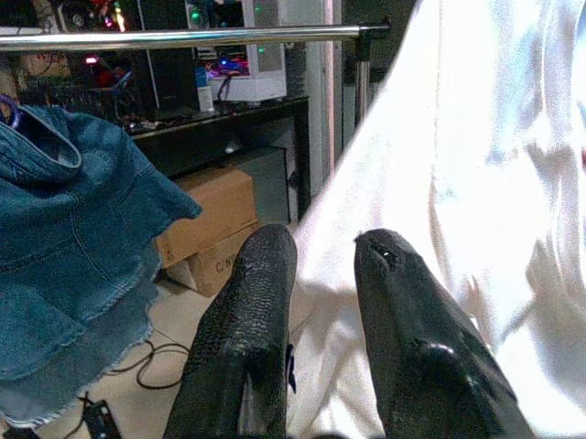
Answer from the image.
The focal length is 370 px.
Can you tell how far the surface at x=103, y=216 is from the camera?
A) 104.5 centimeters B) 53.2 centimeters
B)
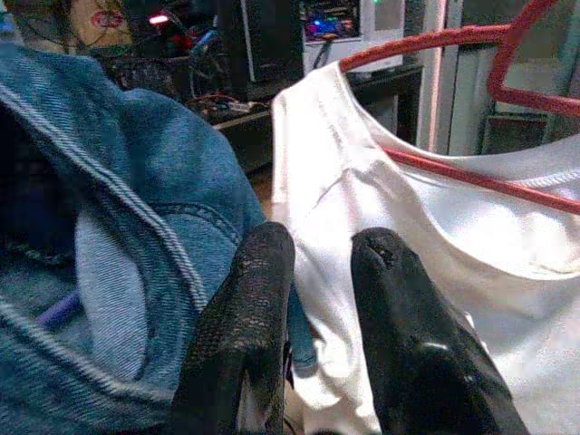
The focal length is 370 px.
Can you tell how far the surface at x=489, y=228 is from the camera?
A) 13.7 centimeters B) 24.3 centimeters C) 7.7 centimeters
B)
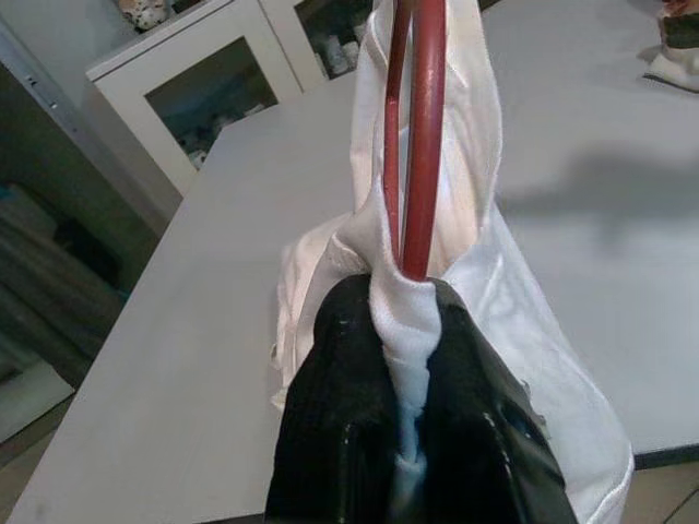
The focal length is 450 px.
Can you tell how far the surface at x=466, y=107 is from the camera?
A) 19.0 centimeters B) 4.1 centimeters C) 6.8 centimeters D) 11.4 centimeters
D)
